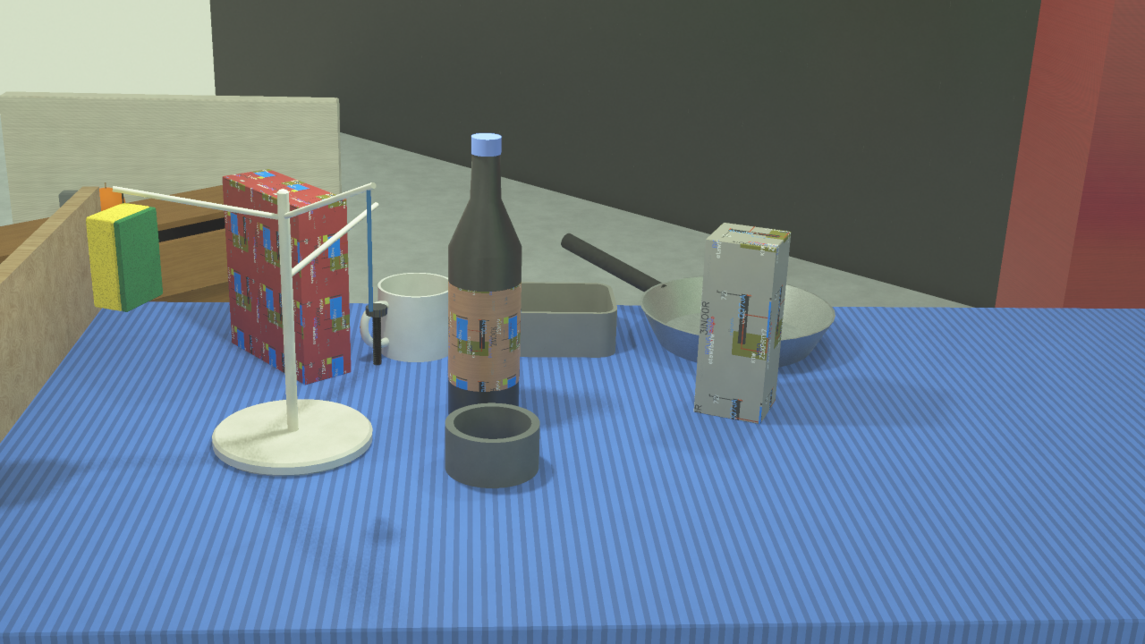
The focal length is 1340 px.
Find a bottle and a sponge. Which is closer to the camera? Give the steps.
Bottle: pixel (484, 290), depth ≈ 135.7 cm
Sponge: pixel (124, 257), depth ≈ 120.6 cm
Depths: 120.6 < 135.7
Closer to the camera: sponge
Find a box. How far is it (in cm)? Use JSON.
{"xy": [309, 284], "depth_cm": 146.3}
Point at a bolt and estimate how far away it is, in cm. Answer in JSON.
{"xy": [376, 316], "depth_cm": 118.6}
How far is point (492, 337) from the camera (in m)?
1.376
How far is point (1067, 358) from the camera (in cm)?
165.3
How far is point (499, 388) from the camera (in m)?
1.399
